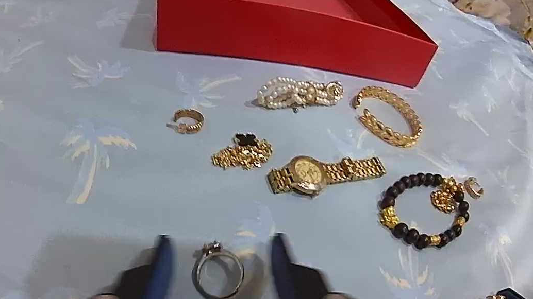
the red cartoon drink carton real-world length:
not in view
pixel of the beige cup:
can't see any beige cup
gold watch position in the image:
[322, 175]
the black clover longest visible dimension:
3.0 centimeters
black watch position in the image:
black watch not found
